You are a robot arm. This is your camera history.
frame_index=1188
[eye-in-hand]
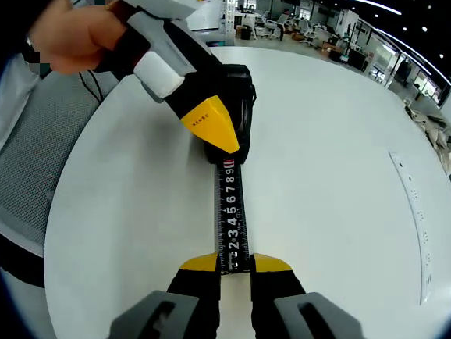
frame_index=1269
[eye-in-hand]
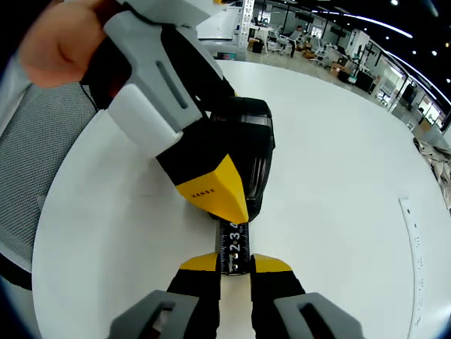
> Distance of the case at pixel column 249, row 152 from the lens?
~3.8 inches
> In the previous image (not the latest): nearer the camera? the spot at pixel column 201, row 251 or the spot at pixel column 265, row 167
the spot at pixel column 201, row 251
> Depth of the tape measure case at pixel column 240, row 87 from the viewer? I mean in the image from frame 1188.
~4.8 inches
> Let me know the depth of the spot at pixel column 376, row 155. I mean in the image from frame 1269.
~8.7 inches
